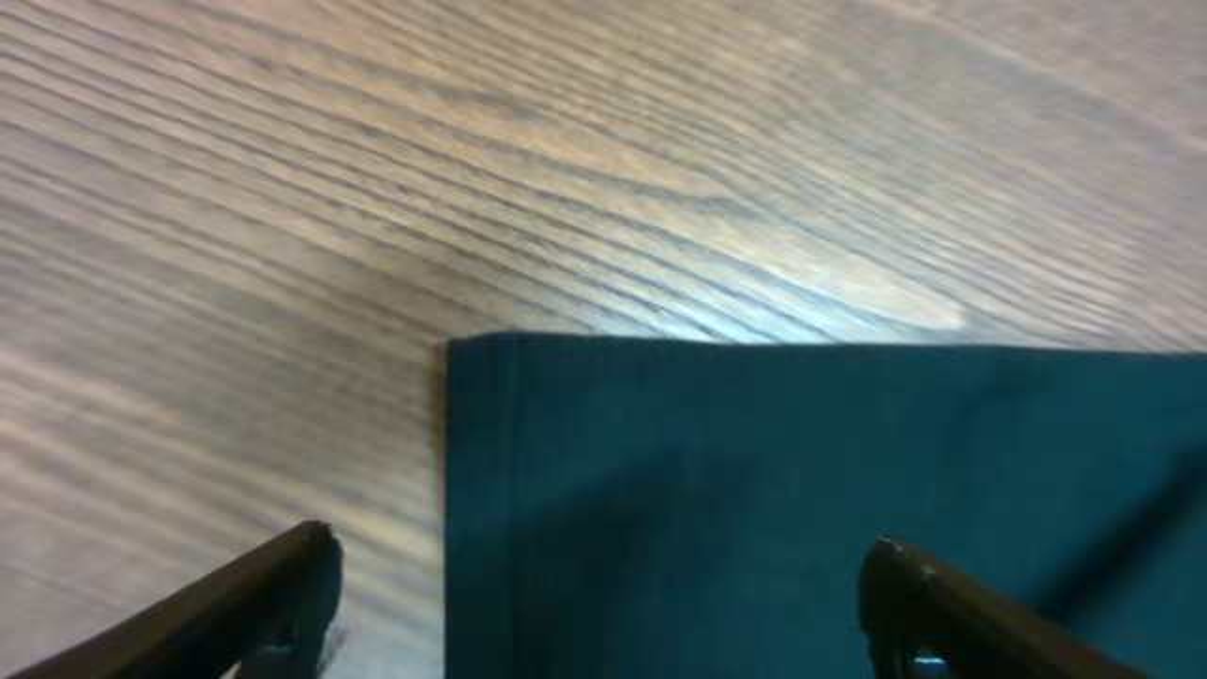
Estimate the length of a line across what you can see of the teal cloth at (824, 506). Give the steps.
Actual size ≈ 20.7 cm
Opposite edges: (447, 506), (1136, 506)
Size in the image = 1136 − 447 = 689 px
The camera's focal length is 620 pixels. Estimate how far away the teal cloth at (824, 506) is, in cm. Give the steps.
Depth = focal length × actual size ÷ size in the image = 620 × 20.7 ÷ 689 = 18.6 cm
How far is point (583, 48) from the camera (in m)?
0.185
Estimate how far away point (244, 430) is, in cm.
15.8
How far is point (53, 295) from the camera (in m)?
0.157
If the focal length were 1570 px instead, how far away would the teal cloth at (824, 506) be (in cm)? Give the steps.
Depth = focal length × actual size ÷ size in the image = 1570 × 20.7 ÷ 689 = 47.2 cm
